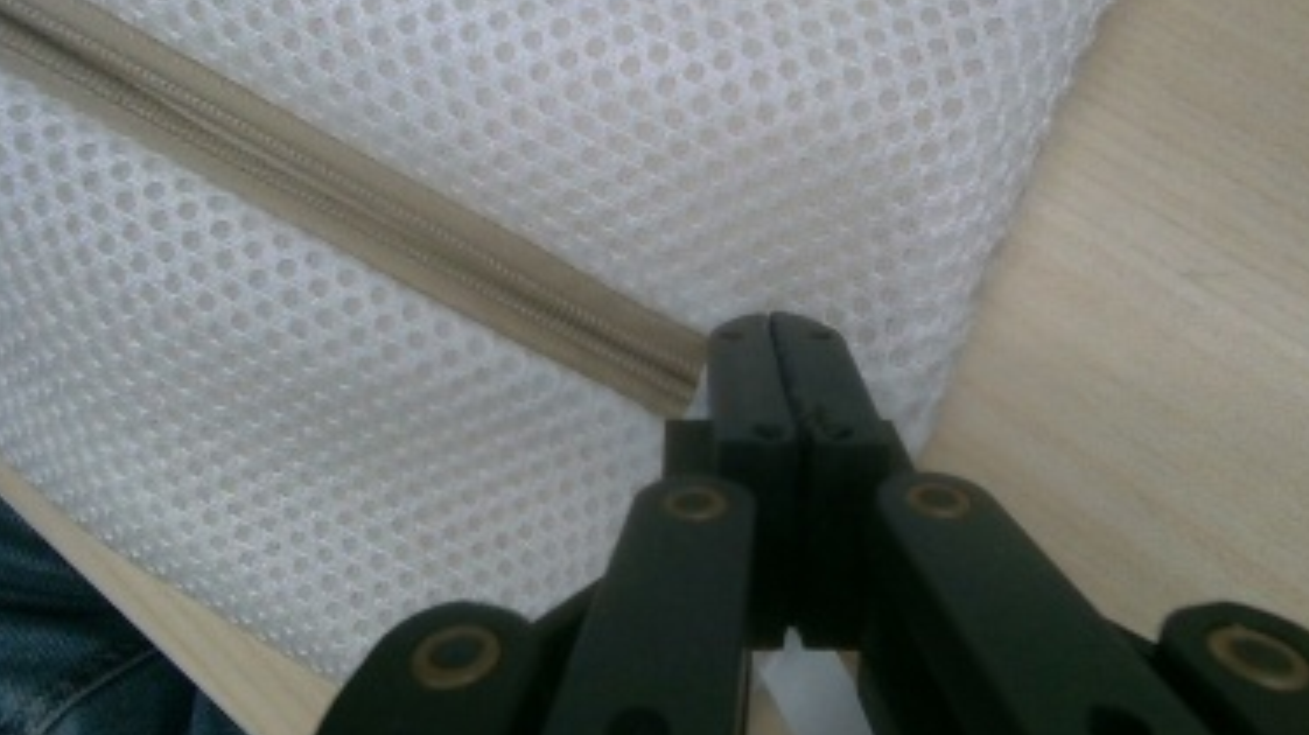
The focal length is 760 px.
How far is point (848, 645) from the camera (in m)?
0.071
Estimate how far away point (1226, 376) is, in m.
0.103
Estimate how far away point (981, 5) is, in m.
0.107
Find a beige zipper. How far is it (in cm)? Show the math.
Location: (43, 29)
Endpoints: (294, 220), (338, 141)
Size in the image = √((338 − 294)² + (220 − 141)²) = 90 px
Physical size ≈ 1.3 cm
Depth = focal length × physical size ÷ size in the image = 760 × 1.3 ÷ 90 = 11.0 cm
